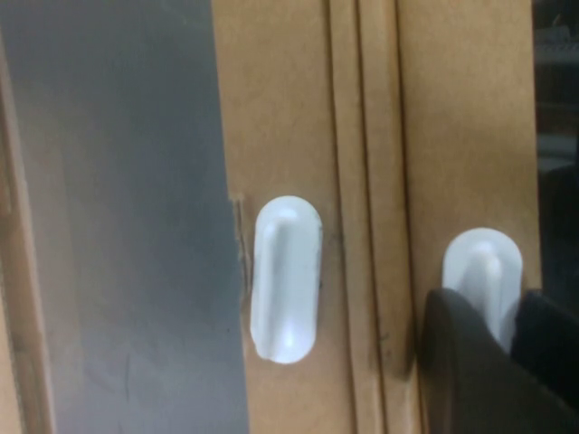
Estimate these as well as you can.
estimated 3D distance, the small white oval plastic handle at <481, 262> to the surface at <532, 168> (cm)	2.0
estimated depth of the small white oval plastic handle at <481, 262> (cm)	10.6
the surface at <417, 192> z-depth (cm)	11.0
depth reading for the surface at <532, 168> (cm)	10.5
the surface at <296, 15> distance to camera (cm)	11.2
distance between the surface at <460, 134> and the surface at <263, 270> (cm)	4.8
the surface at <450, 168> depth from viewpoint (cm)	10.8
